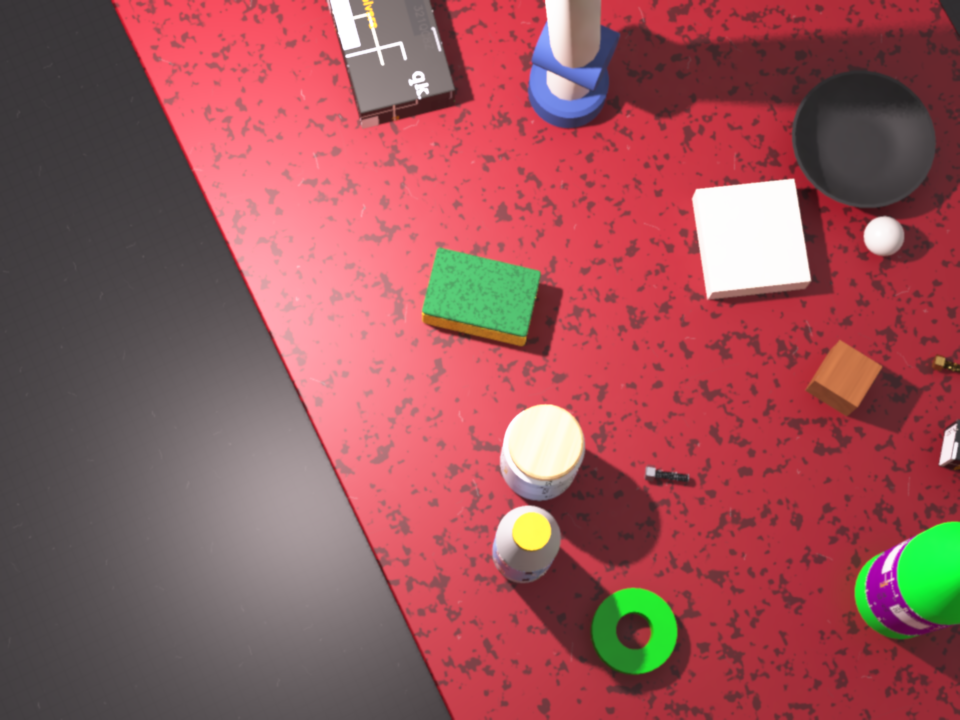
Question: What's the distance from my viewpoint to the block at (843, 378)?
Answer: about 1.6 m

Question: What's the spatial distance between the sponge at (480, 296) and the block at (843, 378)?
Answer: about 0.3 m

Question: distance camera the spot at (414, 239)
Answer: about 1.7 m

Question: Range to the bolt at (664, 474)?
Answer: about 1.6 m

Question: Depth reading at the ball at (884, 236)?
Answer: about 1.7 m

